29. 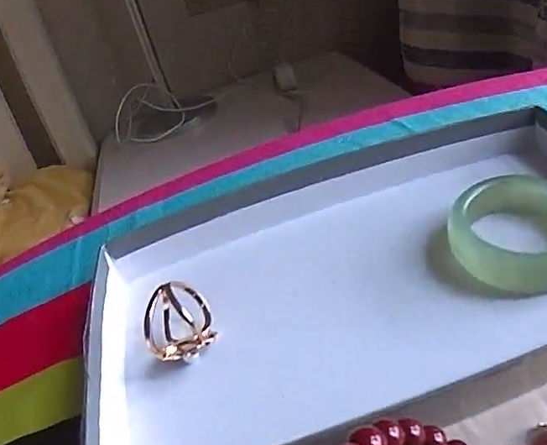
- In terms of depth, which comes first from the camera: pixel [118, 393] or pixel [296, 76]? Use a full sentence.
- From the camera's viewpoint, the closer of pixel [118, 393] and pixel [296, 76] is pixel [118, 393].
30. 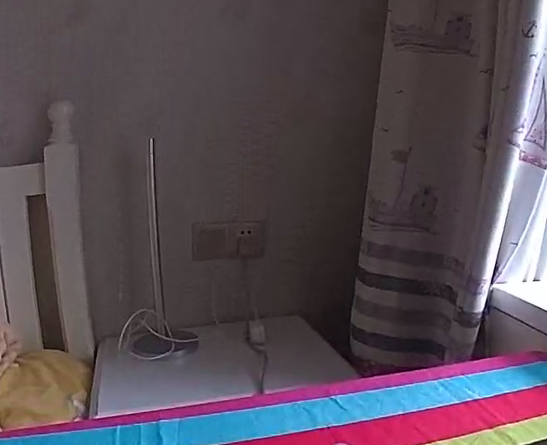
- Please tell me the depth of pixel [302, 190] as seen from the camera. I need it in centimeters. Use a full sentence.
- Looking through the camera, pixel [302, 190] is about 130.0 centimetres away.
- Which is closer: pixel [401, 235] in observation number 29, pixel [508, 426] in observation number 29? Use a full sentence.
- Measured from the camera, the closer of pixel [401, 235] in observation number 29 and pixel [508, 426] in observation number 29 is pixel [508, 426] in observation number 29.
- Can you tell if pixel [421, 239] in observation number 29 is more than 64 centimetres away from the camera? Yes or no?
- No
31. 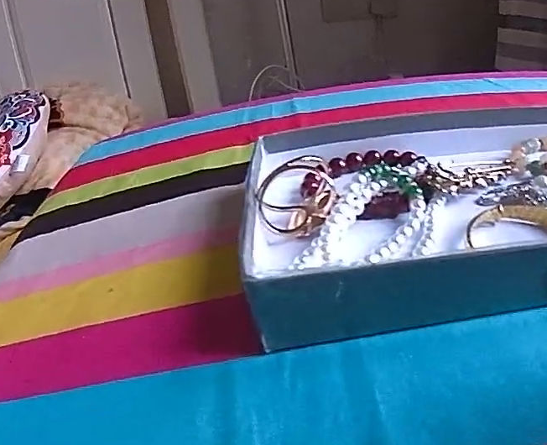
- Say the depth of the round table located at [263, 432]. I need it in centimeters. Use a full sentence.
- The z-distance from the camera to the round table located at [263, 432] is 16.0 centimetres.
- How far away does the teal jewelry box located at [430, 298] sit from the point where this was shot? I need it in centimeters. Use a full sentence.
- Looking through the camera, the teal jewelry box located at [430, 298] is about 18.2 centimetres away.
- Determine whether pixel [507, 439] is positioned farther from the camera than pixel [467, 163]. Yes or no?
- No
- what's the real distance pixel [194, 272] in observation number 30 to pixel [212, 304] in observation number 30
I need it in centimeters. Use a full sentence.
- Between pixel [194, 272] in observation number 30 and pixel [212, 304] in observation number 30, the distance is 9.3 centimetres.
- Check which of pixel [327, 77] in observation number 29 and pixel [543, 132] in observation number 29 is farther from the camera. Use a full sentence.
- Of pixel [327, 77] in observation number 29 and pixel [543, 132] in observation number 29, the more remote from the camera is pixel [327, 77] in observation number 29.
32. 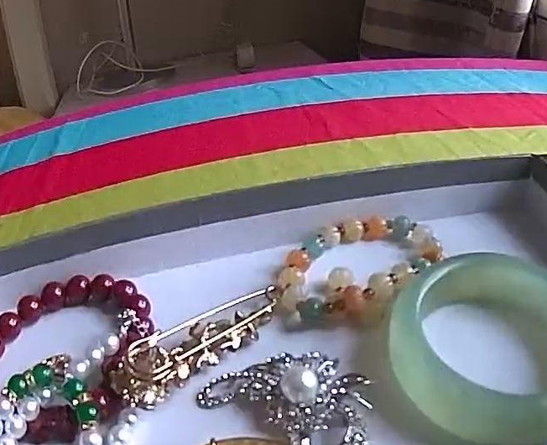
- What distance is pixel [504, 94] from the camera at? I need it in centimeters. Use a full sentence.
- Seen from the camera, pixel [504, 94] lies at a depth of 40.4 centimetres.
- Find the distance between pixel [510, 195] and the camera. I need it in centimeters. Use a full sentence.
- From where the picture was taken, pixel [510, 195] is about 24.3 centimetres away.
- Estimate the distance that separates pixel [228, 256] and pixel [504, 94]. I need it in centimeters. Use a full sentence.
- Measured point to point, pixel [228, 256] and pixel [504, 94] are 30.3 centimetres apart.
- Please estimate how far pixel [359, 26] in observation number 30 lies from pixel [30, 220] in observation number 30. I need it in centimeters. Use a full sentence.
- The estimated distance from pixel [30, 220] in observation number 30 to pixel [359, 26] in observation number 30 is 91.8 centimetres.
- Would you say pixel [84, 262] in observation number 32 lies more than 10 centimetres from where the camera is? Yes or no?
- Yes
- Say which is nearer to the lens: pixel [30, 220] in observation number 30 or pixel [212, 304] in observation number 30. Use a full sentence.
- Between pixel [30, 220] in observation number 30 and pixel [212, 304] in observation number 30, the lens is nearest to pixel [30, 220] in observation number 30.
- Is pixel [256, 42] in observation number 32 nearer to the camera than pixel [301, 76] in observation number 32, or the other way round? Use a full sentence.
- Of pixel [301, 76] in observation number 32 and pixel [256, 42] in observation number 32, the camera is closer to pixel [301, 76] in observation number 32.
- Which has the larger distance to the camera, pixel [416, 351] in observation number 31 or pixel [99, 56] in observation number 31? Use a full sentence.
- For pixel [416, 351] in observation number 31 versus pixel [99, 56] in observation number 31, the deeper object is pixel [99, 56] in observation number 31.
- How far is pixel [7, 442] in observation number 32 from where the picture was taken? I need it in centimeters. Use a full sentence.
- From the lens, pixel [7, 442] in observation number 32 is about 14.2 centimetres away.
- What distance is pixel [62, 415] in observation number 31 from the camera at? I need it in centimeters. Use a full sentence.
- The camera depth at pixel [62, 415] in observation number 31 is 18.6 centimetres.
